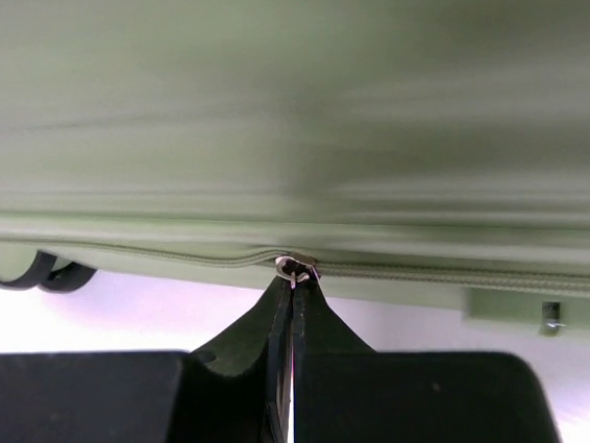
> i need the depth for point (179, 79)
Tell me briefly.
I'd estimate 8.1 cm.
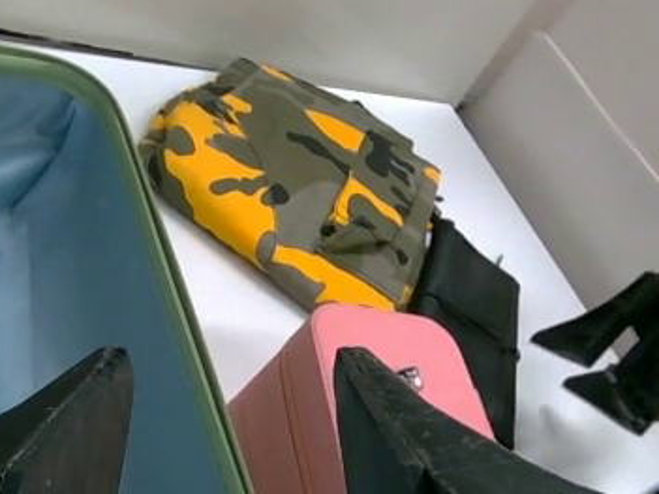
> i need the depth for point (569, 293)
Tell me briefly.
I'd estimate 92.9 cm.
